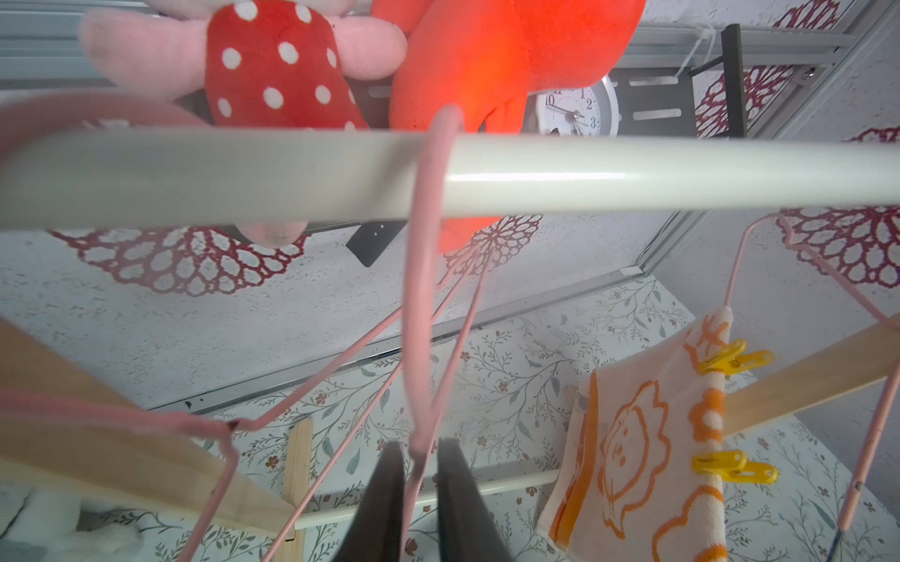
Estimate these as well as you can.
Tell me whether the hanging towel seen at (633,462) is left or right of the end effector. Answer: Right.
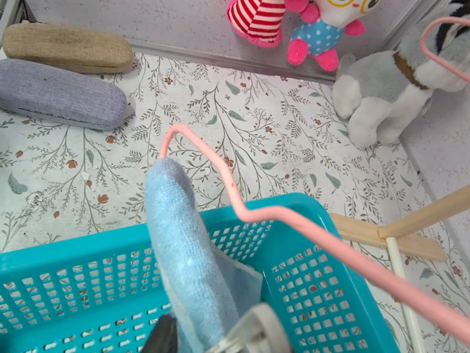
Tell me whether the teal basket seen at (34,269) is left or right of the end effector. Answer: Left.
